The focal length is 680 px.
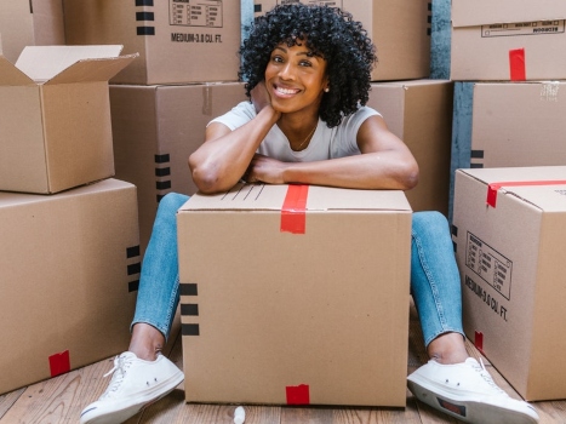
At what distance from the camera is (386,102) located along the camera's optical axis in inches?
77.3

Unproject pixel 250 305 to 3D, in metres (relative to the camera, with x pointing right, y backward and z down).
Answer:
(-0.06, -1.29, 0.18)

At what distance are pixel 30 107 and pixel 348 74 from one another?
0.71 metres

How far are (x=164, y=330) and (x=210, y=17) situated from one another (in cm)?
107

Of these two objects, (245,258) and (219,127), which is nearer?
(245,258)

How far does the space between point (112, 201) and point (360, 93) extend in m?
0.63

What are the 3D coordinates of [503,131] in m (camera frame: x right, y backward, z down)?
(0.62, -1.91, -0.23)

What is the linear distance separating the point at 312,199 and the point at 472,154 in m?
0.84

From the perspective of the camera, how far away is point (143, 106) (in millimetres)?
1971

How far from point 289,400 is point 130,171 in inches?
38.6

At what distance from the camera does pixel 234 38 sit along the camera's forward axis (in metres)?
2.20

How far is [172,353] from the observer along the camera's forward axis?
1618mm

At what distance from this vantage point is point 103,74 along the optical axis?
5.06ft

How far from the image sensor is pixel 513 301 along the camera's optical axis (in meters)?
1.38

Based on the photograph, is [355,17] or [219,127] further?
[355,17]

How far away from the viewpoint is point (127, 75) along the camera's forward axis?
2.02 m

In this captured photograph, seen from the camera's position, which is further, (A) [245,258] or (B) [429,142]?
(B) [429,142]

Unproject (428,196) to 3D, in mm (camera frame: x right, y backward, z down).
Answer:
(460, -2146, -48)

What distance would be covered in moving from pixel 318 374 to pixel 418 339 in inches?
17.1

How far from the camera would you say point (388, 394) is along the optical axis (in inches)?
52.6

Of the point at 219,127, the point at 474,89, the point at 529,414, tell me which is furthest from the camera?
the point at 474,89

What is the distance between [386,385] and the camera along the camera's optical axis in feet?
4.37

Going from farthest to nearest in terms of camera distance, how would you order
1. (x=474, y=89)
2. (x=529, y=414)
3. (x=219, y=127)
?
1. (x=474, y=89)
2. (x=219, y=127)
3. (x=529, y=414)
